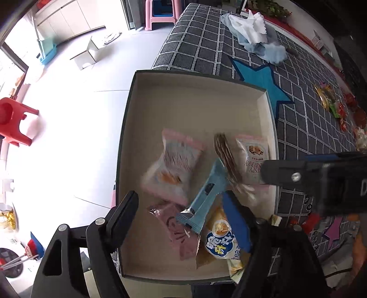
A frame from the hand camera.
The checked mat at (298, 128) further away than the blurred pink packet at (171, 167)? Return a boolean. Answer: True
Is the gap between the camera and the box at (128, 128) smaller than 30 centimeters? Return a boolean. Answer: True
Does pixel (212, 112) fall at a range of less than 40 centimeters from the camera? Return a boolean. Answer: True
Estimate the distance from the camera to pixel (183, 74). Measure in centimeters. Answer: 16.7 centimeters.
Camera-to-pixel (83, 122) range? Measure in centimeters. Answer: 71.9 centimeters.
